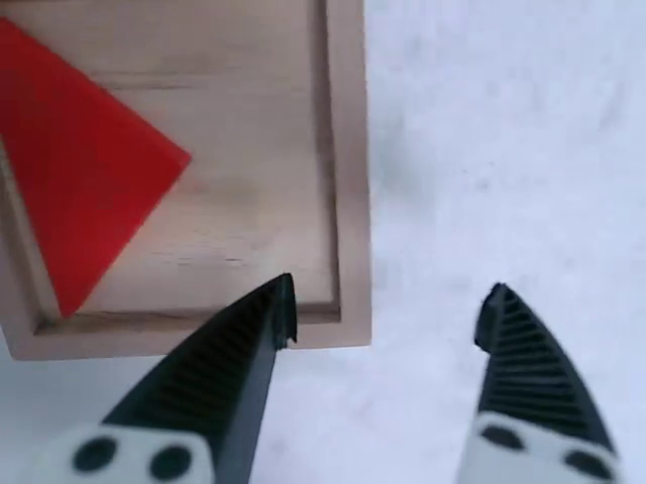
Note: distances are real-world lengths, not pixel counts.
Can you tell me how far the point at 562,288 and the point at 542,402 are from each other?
3.53 inches

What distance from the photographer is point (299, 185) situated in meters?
0.151

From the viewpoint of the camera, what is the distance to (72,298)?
163 mm

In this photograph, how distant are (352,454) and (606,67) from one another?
0.166 m

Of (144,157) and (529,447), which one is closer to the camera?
(529,447)

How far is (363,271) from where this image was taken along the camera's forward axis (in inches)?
6.28

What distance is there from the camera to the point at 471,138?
0.146 metres

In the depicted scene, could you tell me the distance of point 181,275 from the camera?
162 millimetres

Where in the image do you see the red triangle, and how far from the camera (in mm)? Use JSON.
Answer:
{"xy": [81, 180], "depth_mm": 149}

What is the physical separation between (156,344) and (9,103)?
0.092 metres

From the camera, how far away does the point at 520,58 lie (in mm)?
138

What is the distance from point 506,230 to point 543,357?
0.067 metres

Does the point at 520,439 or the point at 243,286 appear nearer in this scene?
the point at 520,439

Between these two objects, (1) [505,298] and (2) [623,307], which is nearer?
(1) [505,298]

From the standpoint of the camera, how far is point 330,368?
6.87 inches

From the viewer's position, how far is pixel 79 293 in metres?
0.163

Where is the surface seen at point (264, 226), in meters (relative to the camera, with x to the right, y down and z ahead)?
(-0.024, -0.006, 0.156)

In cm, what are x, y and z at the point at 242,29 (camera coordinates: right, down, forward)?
(-2.7, -6.3, 13.5)
